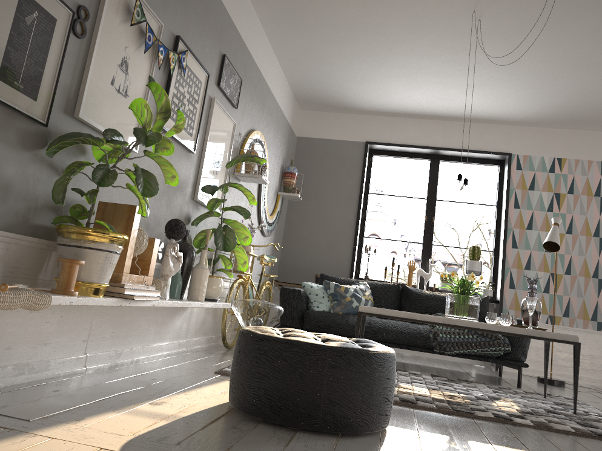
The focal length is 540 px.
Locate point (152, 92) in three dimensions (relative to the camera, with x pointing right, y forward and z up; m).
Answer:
(-0.64, 2.26, 0.57)

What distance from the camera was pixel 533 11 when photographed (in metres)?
4.20

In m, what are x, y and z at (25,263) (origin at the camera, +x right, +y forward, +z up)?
(-1.14, 2.23, -0.16)

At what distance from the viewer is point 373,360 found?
2210 mm

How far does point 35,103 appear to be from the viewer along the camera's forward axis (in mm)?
2120

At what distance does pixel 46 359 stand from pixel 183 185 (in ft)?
5.13

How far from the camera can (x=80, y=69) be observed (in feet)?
7.89

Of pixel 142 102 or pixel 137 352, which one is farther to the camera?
pixel 137 352

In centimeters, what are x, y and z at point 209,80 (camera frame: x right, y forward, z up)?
(-68, 394, 108)

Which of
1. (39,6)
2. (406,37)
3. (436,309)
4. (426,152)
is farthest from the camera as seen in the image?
(426,152)

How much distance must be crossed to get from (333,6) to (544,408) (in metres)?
3.47

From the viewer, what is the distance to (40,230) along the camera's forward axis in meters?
2.29

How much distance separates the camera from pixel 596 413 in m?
3.61

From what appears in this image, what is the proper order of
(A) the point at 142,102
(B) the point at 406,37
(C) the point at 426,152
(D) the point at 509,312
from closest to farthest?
(A) the point at 142,102 < (B) the point at 406,37 < (D) the point at 509,312 < (C) the point at 426,152

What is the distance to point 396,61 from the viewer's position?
540 cm

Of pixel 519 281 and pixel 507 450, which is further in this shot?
pixel 519 281

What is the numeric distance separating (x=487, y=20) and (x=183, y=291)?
3309 millimetres

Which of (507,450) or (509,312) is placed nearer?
(507,450)

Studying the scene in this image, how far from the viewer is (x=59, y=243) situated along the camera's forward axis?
88.3 inches

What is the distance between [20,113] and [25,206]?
0.38 meters

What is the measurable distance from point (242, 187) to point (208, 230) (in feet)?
1.67

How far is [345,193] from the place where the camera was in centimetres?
696

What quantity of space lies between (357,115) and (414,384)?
13.7ft
